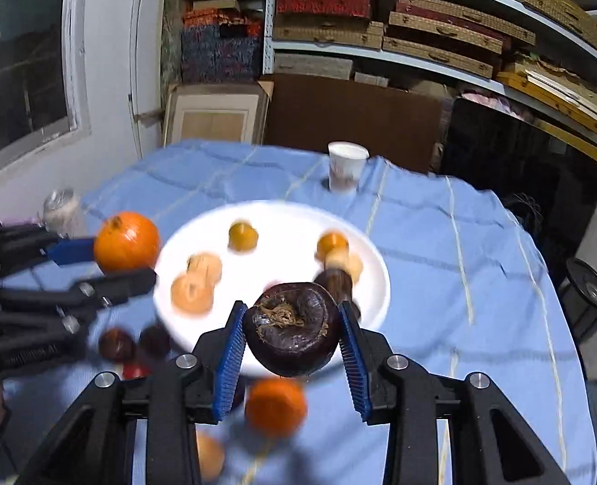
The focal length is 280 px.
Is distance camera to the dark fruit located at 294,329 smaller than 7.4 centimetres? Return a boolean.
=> False
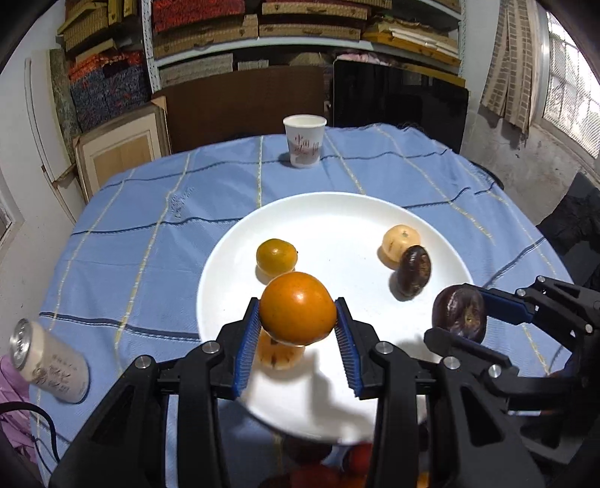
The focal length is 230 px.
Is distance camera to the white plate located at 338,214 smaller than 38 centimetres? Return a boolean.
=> True
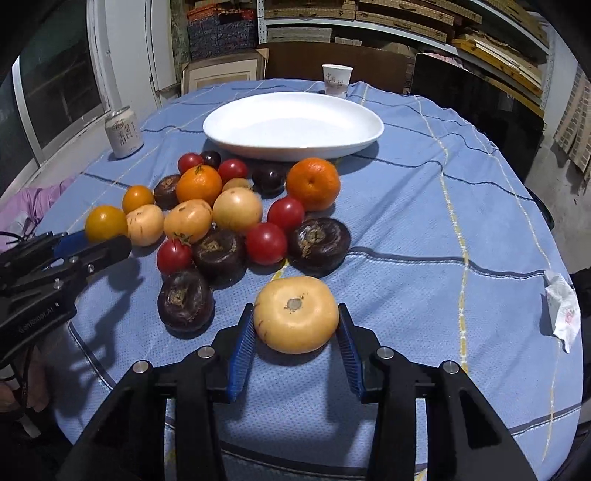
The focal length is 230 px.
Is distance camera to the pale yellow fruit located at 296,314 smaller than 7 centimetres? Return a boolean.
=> False
